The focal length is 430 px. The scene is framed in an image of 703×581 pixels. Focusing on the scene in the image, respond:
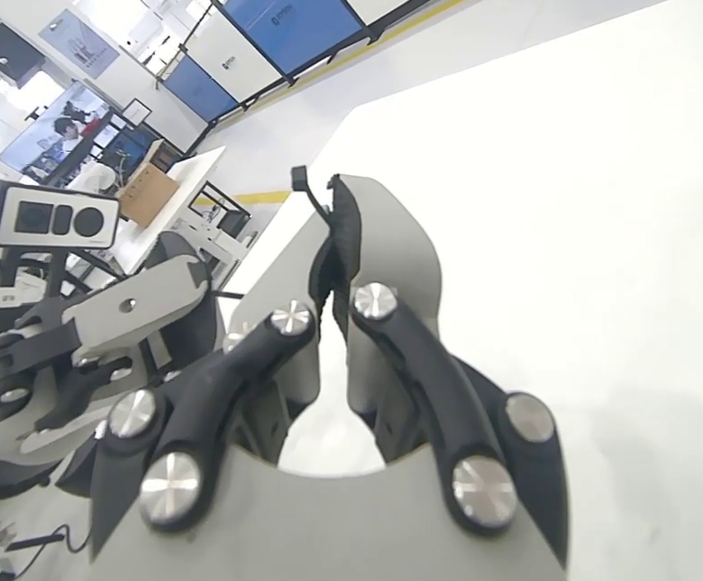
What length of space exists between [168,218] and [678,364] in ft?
4.98

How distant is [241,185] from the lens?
3004 mm

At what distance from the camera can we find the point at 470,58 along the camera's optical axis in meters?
1.75

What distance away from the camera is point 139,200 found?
1566 mm

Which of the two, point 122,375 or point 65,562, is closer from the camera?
point 122,375

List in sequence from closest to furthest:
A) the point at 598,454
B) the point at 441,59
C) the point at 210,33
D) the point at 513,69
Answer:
the point at 598,454
the point at 513,69
the point at 441,59
the point at 210,33

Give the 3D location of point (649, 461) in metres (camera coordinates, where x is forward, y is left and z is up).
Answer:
(0.208, -0.137, -0.074)

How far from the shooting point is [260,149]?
3185mm

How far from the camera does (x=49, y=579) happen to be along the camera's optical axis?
2108mm

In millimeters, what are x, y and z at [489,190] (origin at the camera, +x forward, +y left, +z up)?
(359, -128, 94)

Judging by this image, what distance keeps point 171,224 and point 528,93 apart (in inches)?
52.32

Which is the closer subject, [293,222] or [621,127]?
[621,127]

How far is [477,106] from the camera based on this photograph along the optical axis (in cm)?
43.3

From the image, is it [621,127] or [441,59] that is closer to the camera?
[621,127]

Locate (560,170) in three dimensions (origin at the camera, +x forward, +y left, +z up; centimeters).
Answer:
(31.6, -17.0, 10.0)

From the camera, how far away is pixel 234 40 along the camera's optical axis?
11.135ft

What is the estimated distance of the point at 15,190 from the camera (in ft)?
0.75

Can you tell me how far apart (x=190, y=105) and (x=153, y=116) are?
18.78 inches

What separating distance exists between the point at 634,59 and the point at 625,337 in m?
0.25

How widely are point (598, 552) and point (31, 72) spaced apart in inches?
237.02

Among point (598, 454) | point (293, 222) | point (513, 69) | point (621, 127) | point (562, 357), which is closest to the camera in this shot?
point (598, 454)

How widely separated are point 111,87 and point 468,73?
5402mm

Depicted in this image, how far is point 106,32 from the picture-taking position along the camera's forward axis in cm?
437.5
